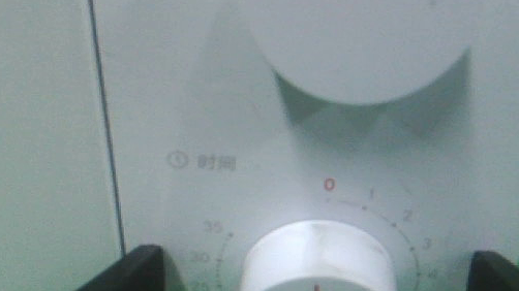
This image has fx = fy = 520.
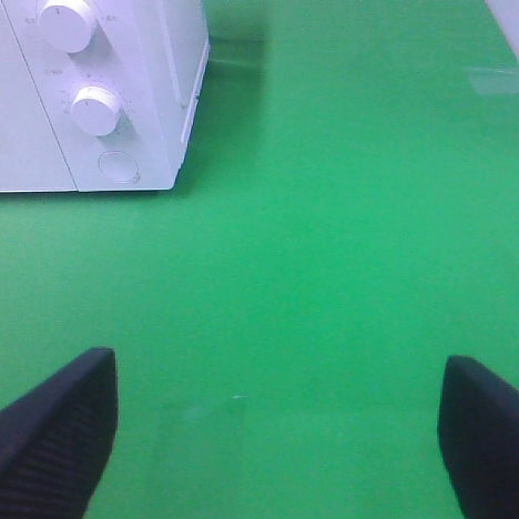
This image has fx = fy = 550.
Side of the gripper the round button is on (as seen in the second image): left
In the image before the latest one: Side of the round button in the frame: right.
